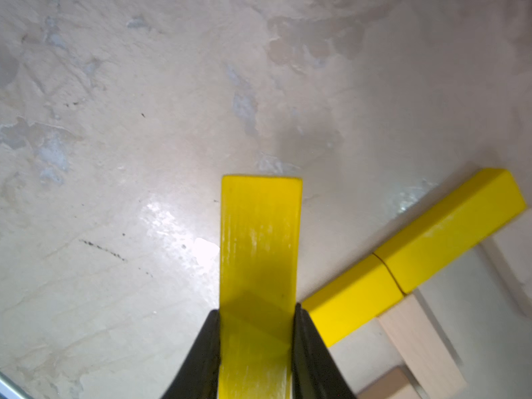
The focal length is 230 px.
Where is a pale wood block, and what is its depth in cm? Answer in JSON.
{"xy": [406, 325], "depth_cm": 15.6}
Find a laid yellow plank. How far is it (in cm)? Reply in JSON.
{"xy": [476, 210], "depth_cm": 14.2}
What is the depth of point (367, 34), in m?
0.137
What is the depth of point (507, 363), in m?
0.182
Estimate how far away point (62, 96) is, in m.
0.135
